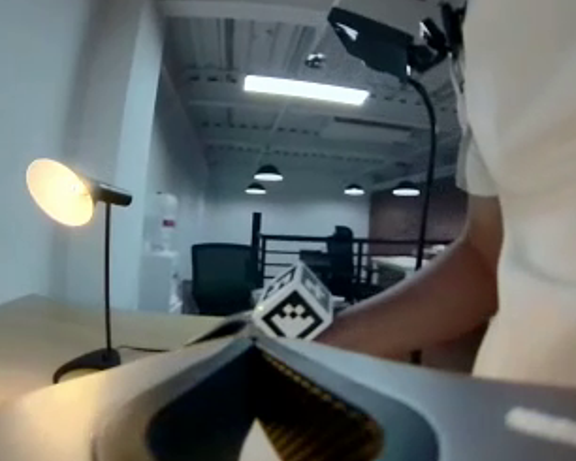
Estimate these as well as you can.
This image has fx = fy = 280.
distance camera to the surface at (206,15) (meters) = 1.546
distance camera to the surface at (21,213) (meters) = 0.782
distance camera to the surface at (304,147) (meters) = 4.065
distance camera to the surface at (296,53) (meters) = 2.602
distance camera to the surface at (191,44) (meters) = 2.295
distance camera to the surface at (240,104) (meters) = 3.215
